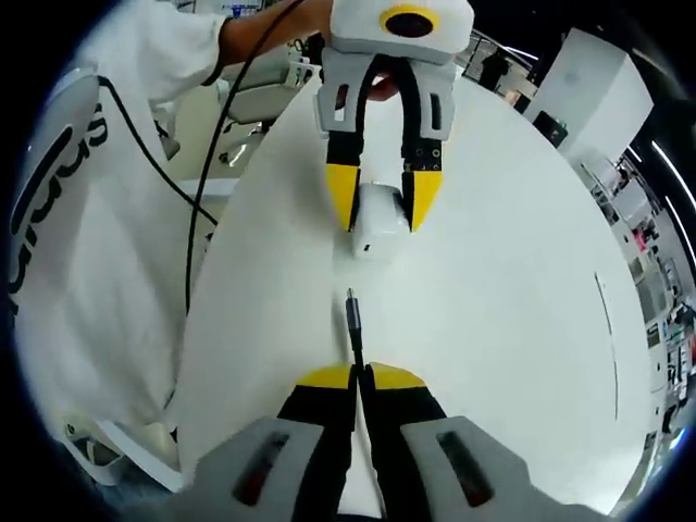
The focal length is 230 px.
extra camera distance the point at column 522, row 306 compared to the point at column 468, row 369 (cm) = 4.0
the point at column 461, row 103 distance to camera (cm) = 53.6
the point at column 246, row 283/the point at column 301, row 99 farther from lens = point at column 301, row 99
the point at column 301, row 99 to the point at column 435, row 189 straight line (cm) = 30.9
